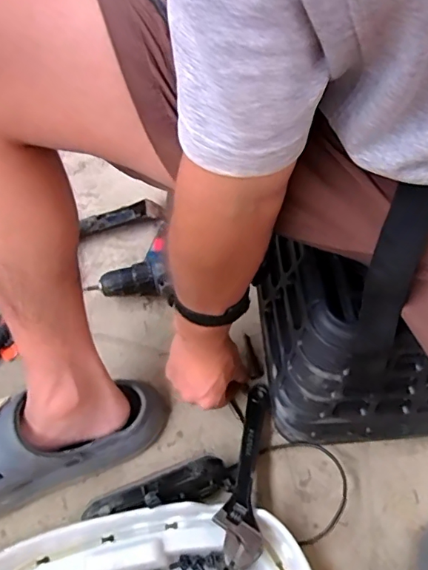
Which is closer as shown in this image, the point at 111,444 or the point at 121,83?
the point at 121,83

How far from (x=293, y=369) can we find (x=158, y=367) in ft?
0.702

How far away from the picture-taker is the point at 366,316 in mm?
399

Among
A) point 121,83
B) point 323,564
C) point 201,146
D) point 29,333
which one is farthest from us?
point 323,564

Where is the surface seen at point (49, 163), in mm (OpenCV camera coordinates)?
(-131, -98, 386)

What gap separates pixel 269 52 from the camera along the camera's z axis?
0.681ft

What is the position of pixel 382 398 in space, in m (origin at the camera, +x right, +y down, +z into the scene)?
(0.165, 0.111, 0.464)

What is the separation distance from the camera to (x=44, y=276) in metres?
0.420

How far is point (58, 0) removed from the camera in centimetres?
31.4

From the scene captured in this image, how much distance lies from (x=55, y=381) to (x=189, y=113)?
1.070ft

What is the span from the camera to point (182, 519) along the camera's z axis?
0.505m

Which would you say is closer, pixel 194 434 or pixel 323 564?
pixel 323 564

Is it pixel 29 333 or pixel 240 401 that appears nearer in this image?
pixel 29 333

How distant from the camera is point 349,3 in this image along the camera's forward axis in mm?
185

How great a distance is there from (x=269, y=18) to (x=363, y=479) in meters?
0.507

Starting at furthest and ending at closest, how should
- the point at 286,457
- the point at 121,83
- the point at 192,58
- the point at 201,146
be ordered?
the point at 286,457 → the point at 121,83 → the point at 201,146 → the point at 192,58

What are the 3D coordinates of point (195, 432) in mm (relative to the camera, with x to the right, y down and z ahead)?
(-21, 175, 578)

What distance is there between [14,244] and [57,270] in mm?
46

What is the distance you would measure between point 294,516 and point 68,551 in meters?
0.234

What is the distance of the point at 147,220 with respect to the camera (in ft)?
2.437

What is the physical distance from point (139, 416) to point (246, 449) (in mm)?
126

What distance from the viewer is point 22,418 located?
1.630 ft

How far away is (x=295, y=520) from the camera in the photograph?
52.3 cm
